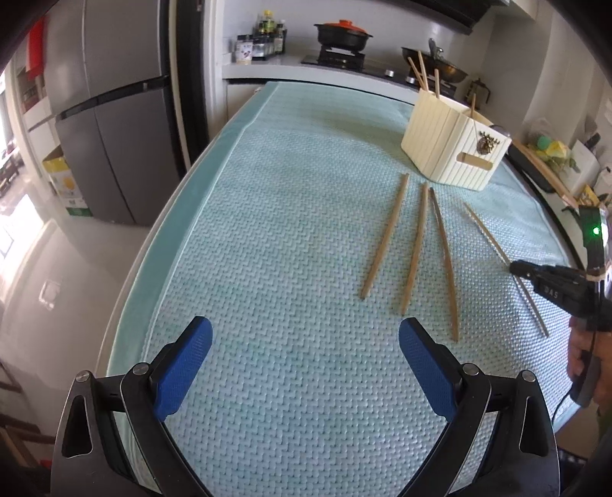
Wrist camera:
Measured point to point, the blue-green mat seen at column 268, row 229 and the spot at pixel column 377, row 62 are 1302 millimeters apart.
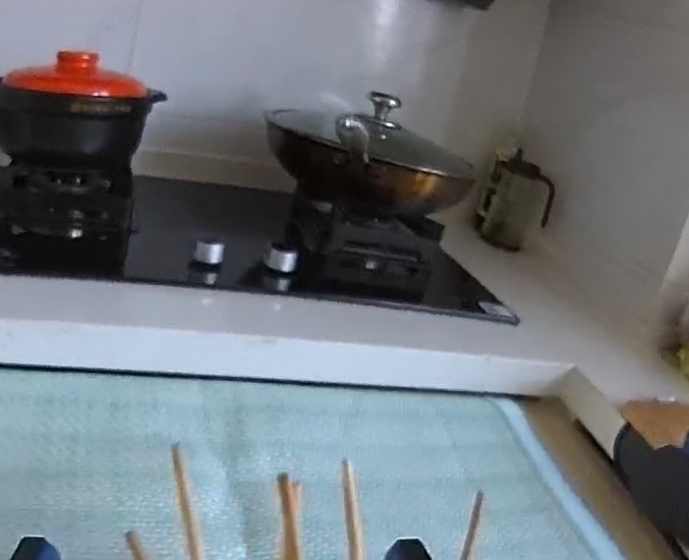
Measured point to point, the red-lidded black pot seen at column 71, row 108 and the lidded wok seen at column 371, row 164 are 371 millimeters apart.
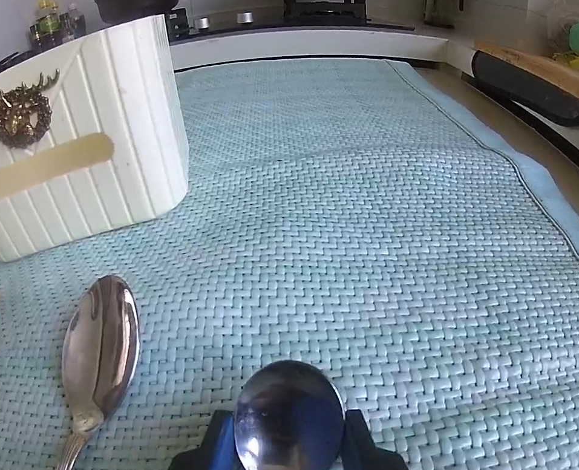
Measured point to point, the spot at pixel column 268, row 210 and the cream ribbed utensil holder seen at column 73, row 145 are 125 millimeters apart.
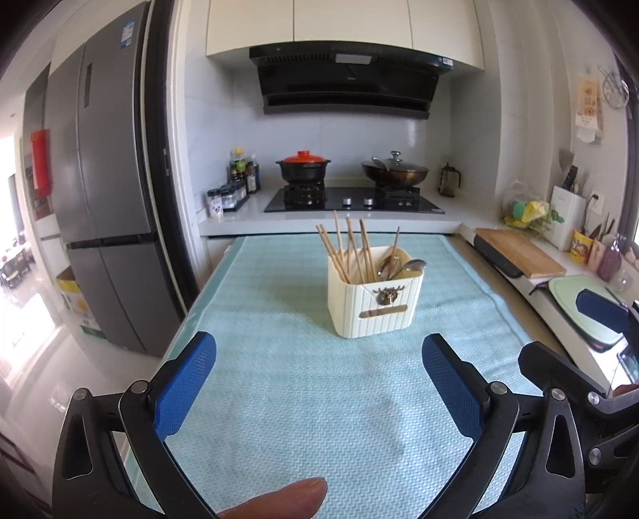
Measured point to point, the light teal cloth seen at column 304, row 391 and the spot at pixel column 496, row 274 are 669 millimeters apart.
